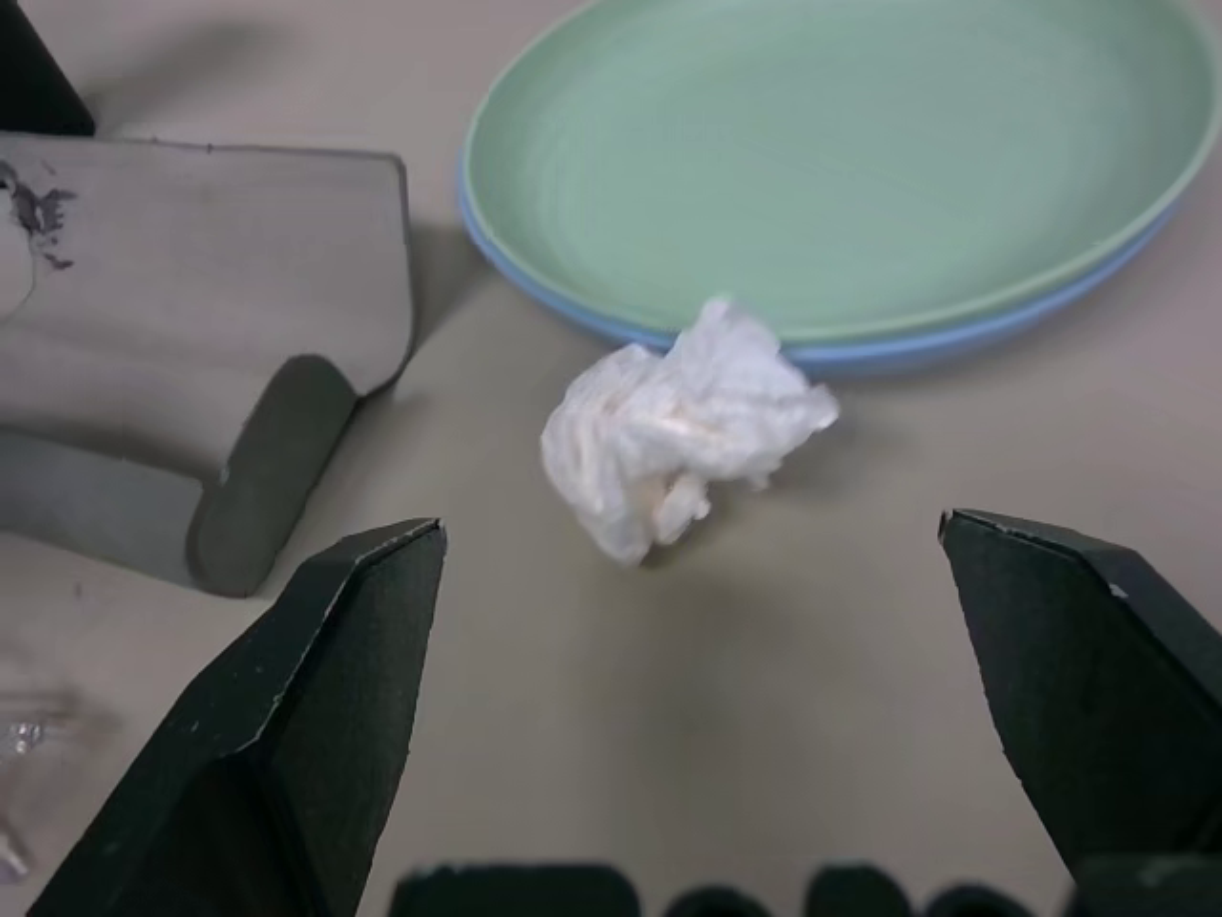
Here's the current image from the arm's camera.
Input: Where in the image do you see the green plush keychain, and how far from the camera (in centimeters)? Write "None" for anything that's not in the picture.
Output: None
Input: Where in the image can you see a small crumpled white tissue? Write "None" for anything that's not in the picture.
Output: 678,430
